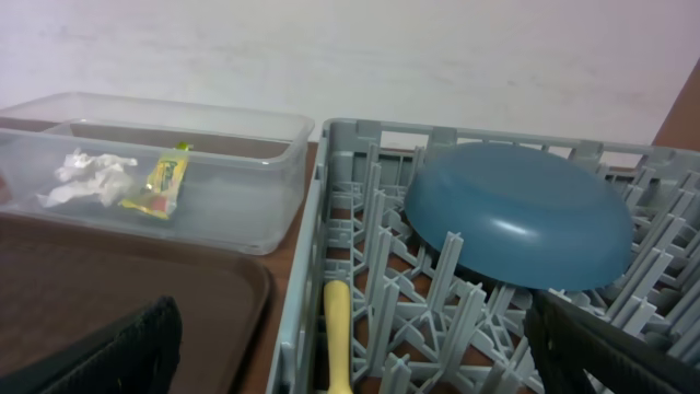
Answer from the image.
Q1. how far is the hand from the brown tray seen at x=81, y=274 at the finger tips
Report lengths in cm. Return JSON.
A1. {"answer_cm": 33}

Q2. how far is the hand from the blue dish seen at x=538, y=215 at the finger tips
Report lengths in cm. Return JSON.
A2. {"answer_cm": 23}

